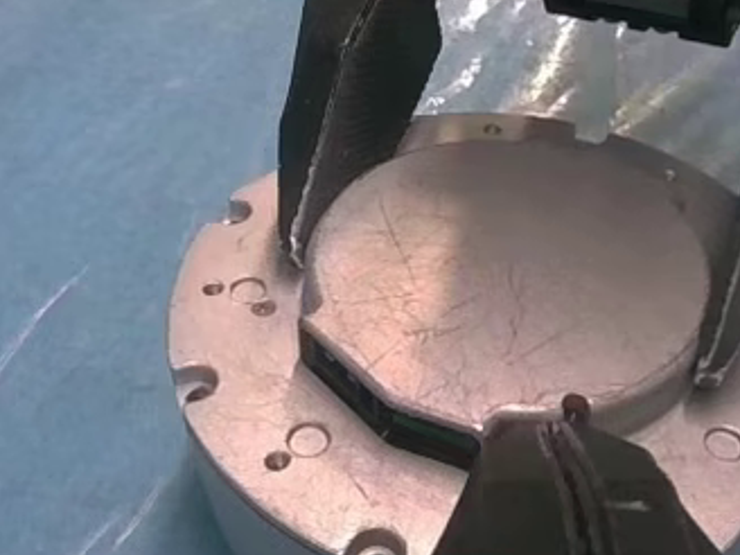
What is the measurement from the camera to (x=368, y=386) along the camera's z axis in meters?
0.110

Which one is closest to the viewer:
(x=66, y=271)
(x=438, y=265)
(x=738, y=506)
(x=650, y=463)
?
(x=650, y=463)

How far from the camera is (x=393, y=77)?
14.2 cm

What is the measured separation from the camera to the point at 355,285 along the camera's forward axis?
12.1 centimetres

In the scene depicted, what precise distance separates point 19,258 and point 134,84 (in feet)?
0.222

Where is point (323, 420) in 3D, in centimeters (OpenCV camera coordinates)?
(-0.6, 1.9, 11.3)

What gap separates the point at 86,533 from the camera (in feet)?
0.460

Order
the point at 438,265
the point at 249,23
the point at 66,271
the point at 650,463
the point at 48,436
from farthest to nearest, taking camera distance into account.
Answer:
1. the point at 249,23
2. the point at 66,271
3. the point at 48,436
4. the point at 438,265
5. the point at 650,463

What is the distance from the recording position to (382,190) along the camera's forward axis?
133 mm

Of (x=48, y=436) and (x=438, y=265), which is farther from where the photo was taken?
(x=48, y=436)

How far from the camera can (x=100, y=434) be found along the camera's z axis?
0.155 metres

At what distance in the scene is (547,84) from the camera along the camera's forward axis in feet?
0.791

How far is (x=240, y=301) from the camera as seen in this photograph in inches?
5.07

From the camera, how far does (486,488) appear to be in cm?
7.7

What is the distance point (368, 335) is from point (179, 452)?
0.055 metres

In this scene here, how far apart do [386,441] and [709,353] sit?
4.4 cm

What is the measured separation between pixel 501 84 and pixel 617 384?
5.86 inches

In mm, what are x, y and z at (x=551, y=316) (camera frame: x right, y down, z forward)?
(24, 5, 115)

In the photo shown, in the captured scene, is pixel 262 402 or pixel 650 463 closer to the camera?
pixel 650 463

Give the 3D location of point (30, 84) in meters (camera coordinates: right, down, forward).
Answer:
(-0.085, -0.048, 0.236)

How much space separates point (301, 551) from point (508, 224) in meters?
0.055

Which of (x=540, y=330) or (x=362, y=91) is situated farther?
(x=362, y=91)

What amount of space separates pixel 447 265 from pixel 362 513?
0.038 m
